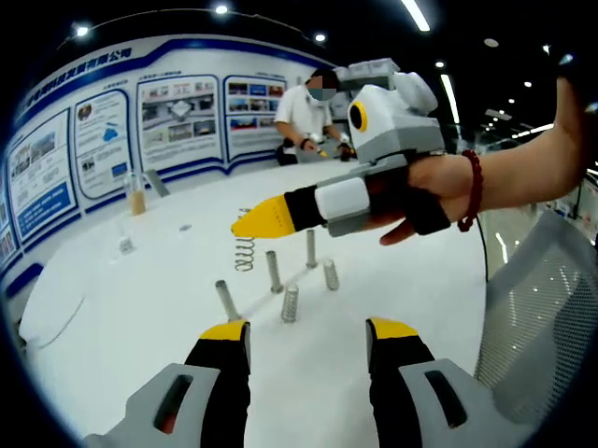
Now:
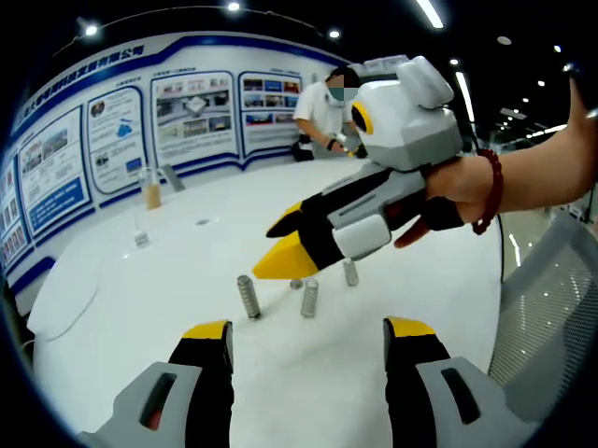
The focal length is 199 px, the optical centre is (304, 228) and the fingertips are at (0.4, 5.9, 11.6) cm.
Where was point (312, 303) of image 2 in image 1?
[292, 308]
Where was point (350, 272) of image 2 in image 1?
[331, 276]
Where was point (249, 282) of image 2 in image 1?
[225, 287]
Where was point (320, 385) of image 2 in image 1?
[303, 389]
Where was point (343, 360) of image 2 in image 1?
[325, 363]
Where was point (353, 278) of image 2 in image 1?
[334, 282]
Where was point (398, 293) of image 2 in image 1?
[380, 295]
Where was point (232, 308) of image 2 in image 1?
[213, 314]
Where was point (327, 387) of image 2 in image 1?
[310, 390]
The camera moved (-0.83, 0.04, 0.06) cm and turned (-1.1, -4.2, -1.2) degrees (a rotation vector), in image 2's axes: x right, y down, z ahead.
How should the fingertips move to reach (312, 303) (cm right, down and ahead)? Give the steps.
Same point in image 1: (292, 308)
Lens distortion: small
With the camera's turn undone = (292, 308) rotated by (1.1, 4.2, 1.2) degrees = (305, 303)
Parallax in x = 305 − 312 = -7 px, too small to triangulate
Depth by eye ≈ 21.6 cm
Right of the camera ≈ 0.9 cm
Down from the camera ≈ 8.6 cm
Offset = (right, down, depth) − fingertips = (0.9, 8.6, 21.6) − (0.4, 5.9, 11.6) = (0.5, 2.7, 10.0) cm
Would closing now pinch that exact spot? no
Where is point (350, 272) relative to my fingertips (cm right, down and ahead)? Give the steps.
Same point in image 1: (331, 276)
Lens distortion: small
With the camera's turn undone = (331, 276) rotated by (1.1, 4.2, 1.2) degrees = (345, 273)
Parallax in x = 345 − 350 = -5 px, too small to triangulate
Depth by eye ≈ 25.6 cm
Right of the camera ≈ 6.2 cm
Down from the camera ≈ 5.8 cm
Offset = (right, down, depth) − fingertips = (6.2, 5.8, 25.6) − (0.4, 5.9, 11.6) = (5.8, -0.1, 14.0) cm
Would closing now pinch that exact spot? no
